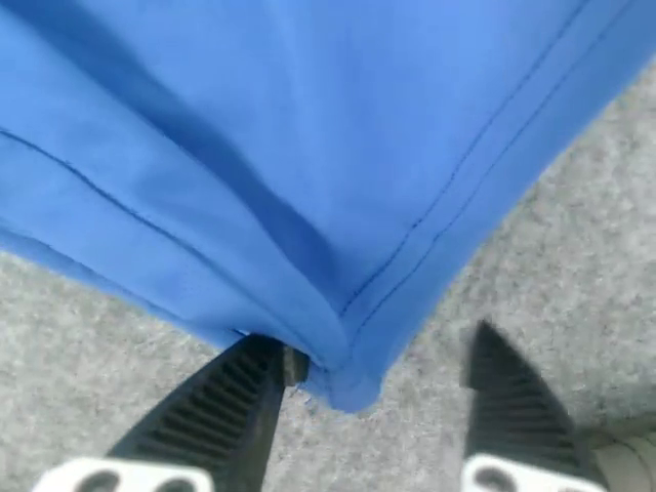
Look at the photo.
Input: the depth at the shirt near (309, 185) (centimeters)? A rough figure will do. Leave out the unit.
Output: 13
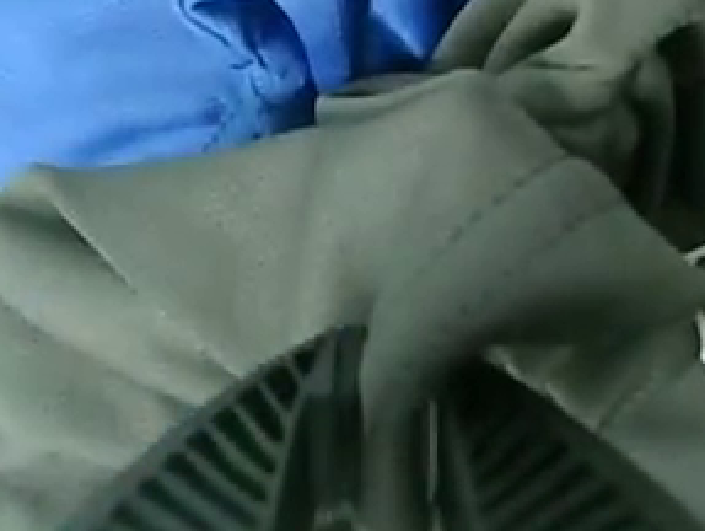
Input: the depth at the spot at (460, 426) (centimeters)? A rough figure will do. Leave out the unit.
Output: 11
